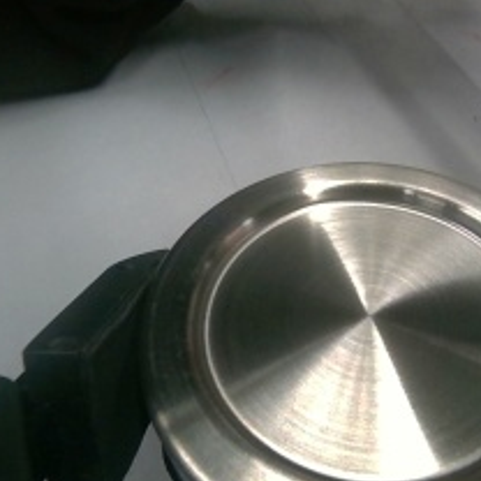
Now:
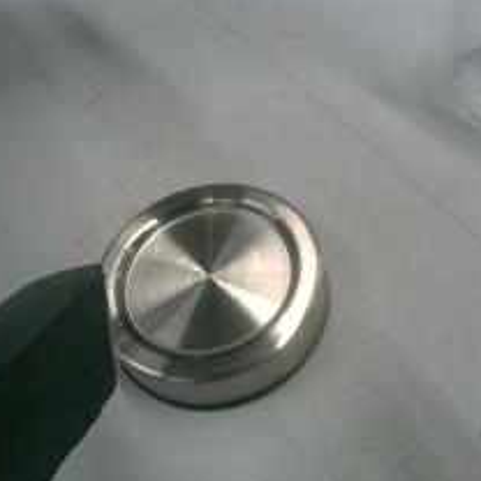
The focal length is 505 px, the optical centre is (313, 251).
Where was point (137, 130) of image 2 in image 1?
[277, 125]
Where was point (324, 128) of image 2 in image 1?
out of view
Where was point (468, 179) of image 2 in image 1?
out of view
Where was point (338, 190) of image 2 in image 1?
out of view
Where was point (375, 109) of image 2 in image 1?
out of view
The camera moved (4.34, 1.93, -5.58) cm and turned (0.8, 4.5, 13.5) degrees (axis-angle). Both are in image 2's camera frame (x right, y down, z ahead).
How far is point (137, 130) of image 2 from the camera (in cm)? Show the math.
Same point in image 1: (277, 125)
Lens distortion: small
With the camera's turn undone = (277, 125) rotated by (-0.8, -4.5, -13.5) degrees = (209, 148)
Parallax in x = 209 - 137 = 72 px
Pixels from centre = 209 - 313 = -104 px
Depth = (focal length * move right - pixels from centre * move ahead) / parallax = (505 * 4.34 - (-104) * (-5.58)) / 72 = (2191.7 - 580.32) / 72 = 1611.38 / 72 = 22.4 cm
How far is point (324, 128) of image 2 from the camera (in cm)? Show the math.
Same point in image 1: out of view, so can't triangulate
Depth by eye: about 21.4 cm
